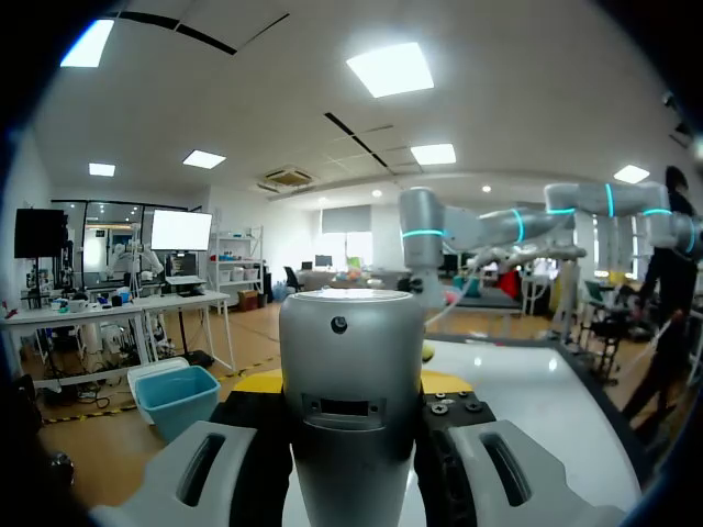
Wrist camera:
The camera sees the probe at (352, 396) at a depth of 0.07 meters.
The 3D distance between the probe at (352, 396) and the point at (249, 266) comes to 5.28 meters.
The camera sees the point at (437, 130) at a depth of 2.34 meters.
Seen from the camera, the point at (249, 266) lies at a depth of 4.78 meters.
The range from the camera to the point at (535, 352) is 0.57 meters.
The distance between the lens and the point at (511, 403) is 0.35 meters.
